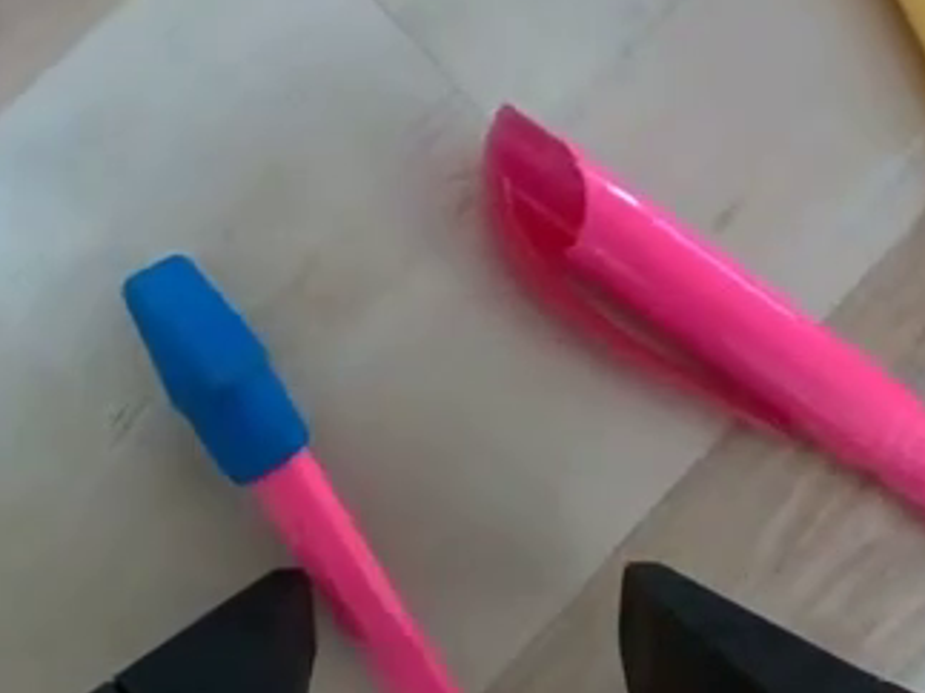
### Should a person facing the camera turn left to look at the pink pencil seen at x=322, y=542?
No.

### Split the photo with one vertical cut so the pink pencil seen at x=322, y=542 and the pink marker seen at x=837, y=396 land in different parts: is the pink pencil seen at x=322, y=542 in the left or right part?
Left.

